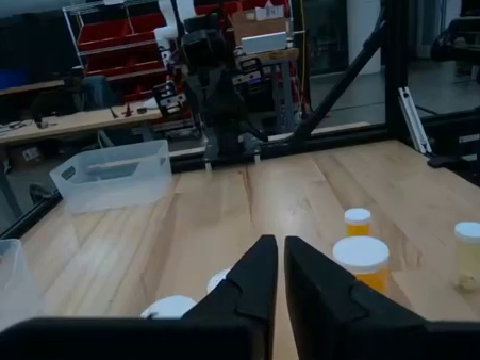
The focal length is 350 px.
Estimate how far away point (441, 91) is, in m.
3.79
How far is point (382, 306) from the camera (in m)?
0.06
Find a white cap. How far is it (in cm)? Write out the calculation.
Pixel: (361, 251)
Edge pixels: (333, 255), (389, 255)
Apparent span = 389 − 333 = 56 px
Actual span ≈ 4.5 cm
Depth = focal length × actual span ÷ apparent span = 350 × 4.5 ÷ 56 = 28.1 cm
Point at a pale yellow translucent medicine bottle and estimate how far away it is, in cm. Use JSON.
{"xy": [472, 232], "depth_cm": 30.0}
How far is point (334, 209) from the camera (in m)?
0.50
